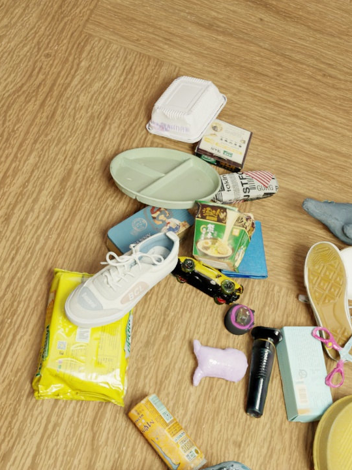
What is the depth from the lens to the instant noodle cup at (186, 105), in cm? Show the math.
Edge pixels: (207, 80), (166, 137)
Real span across the line of sight ~ 15.9 cm
Apparent span = sqrt((207 - 166)**2 + (137 - 80)**2) = 70 px
Focal length ~ 600 px
Depth = focal length * real span / apparent span = 600 * 15.9 / 70 = 136.3 cm
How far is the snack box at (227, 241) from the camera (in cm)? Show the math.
Edge pixels: (225, 205), (225, 271)
Real span across the line of sight ~ 12.8 cm
Apparent span = 271 - 205 = 66 px
Depth = focal length * real span / apparent span = 600 * 12.8 / 66 = 116.4 cm
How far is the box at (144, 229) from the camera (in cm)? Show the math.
Edge pixels: (107, 239), (193, 217)
Real span across the line of sight ~ 17.5 cm
Apparent span = sqrt((193 - 107)**2 + (239 - 217)**2) = 89 px
Depth = focal length * real span / apparent span = 600 * 17.5 / 89 = 118.0 cm
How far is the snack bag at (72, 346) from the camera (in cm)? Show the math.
Edge pixels: (81, 272), (81, 400)
Real span across the line of sight ~ 22.4 cm
Apparent span = 400 - 272 = 128 px
Depth = focal length * real span / apparent span = 600 * 22.4 / 128 = 105.0 cm
